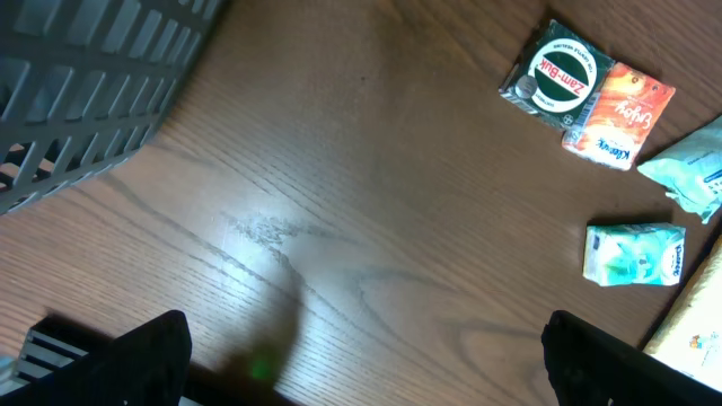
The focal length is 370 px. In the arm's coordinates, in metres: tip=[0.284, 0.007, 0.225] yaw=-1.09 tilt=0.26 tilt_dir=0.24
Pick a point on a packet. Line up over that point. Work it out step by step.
Packet: pixel (635, 252)
Where the gripper would land: (346, 188)
Error right in the image ≈ 0.253 m
Error up in the image ≈ -0.051 m
Image right, in the arm's axes = (cos(yaw), sin(yaw)) = (cos(-1.09), sin(-1.09)) = (0.462, -0.887)
Image up, in the arm's axes = (-sin(yaw), cos(yaw)) = (0.887, 0.462)
Move = error right × image right + error up × image up = 0.253 × (0.462, -0.887) + (-0.051) × (0.887, 0.462) = (0.072, -0.248) m
New position = tip + move = (0.284, 0.007) + (0.072, -0.248) = (0.356, -0.241) m
Distance to move = √(0.072² + (-0.248)²) = 0.258 m
Lined up before the move (within 0.02 m)? 0.258 ≥ 0.02, so no
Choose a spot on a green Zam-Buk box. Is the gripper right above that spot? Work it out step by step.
Green Zam-Buk box: pixel (555, 79)
Where the gripper would land: (346, 188)
Error right in the image ≈ 0.166 m
Error up in the image ≈ 0.093 m
Image right, in the arm's axes = (cos(yaw), sin(yaw)) = (cos(-1.09), sin(-1.09)) = (0.462, -0.887)
Image up, in the arm's axes = (-sin(yaw), cos(yaw)) = (0.887, 0.462)
Move = error right × image right + error up × image up = 0.166 × (0.462, -0.887) + 0.093 × (0.887, 0.462) = (0.159, -0.104) m
New position = tip + move = (0.284, 0.007) + (0.159, -0.104) = (0.443, -0.097) m
Distance to move = √(0.159² + (-0.104)²) = 0.190 m
Lined up (within 0.02 m)? 0.190 ≥ 0.02, so no
